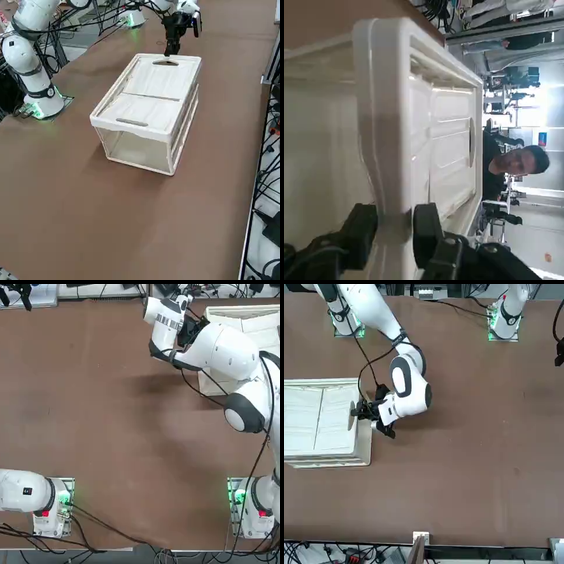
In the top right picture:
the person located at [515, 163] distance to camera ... 5 feet
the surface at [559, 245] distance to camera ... 20 feet
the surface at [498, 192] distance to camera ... 5 feet
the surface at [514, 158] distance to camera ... 5 feet
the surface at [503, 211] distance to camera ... 23 feet
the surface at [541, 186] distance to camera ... 23 feet
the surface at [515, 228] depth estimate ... 22 feet
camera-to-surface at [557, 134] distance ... 22 feet
